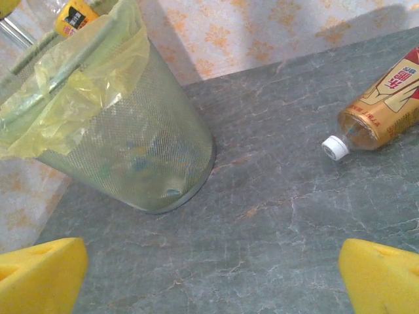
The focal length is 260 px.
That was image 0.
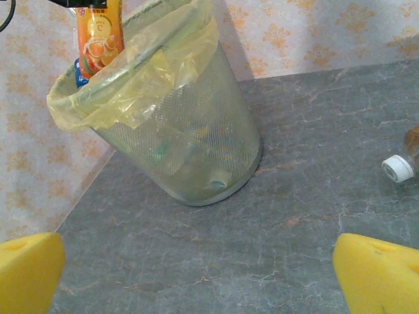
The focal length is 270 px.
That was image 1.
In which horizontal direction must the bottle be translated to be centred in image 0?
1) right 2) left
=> 2
